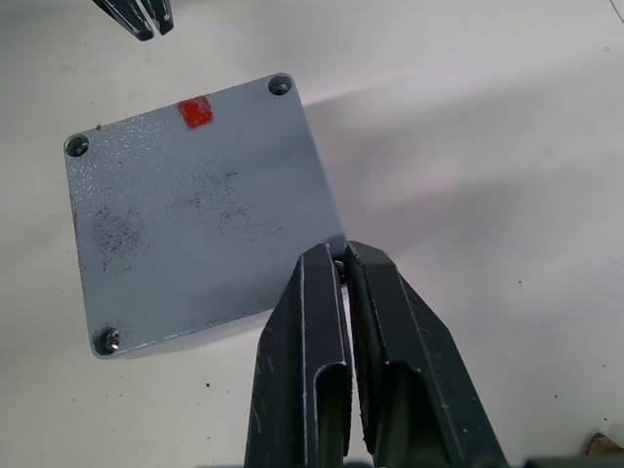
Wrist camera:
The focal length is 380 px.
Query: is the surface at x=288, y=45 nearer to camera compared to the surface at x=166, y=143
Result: nope
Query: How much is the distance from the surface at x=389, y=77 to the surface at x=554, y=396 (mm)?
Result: approximately 143 mm
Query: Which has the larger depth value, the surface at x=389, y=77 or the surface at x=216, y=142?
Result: the surface at x=389, y=77
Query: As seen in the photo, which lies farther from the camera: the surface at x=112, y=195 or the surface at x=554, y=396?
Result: the surface at x=554, y=396
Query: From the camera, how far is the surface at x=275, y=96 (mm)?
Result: approximately 117 mm
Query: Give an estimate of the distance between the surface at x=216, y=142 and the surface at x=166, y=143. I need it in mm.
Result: approximately 16 mm
